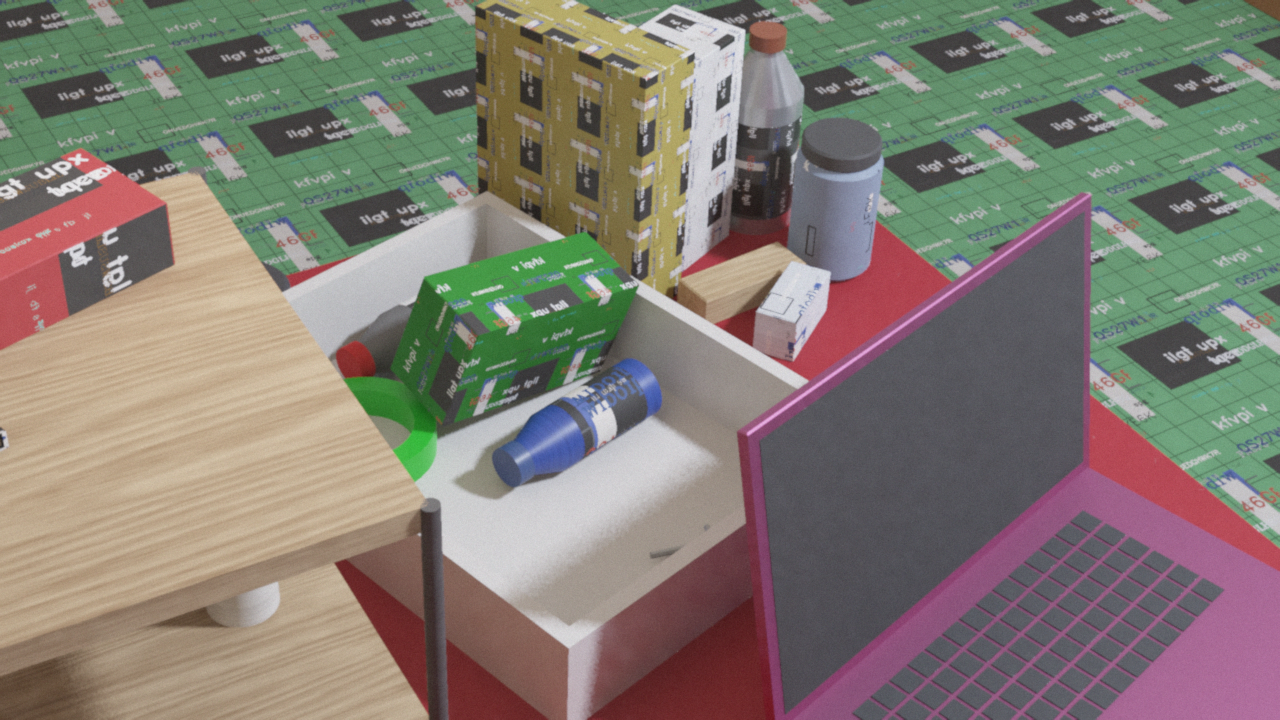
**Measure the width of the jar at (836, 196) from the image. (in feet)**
Roughly 0.2 ft

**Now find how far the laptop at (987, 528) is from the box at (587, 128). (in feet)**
Roughly 1.4 ft

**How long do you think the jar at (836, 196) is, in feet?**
Roughly 0.4 ft

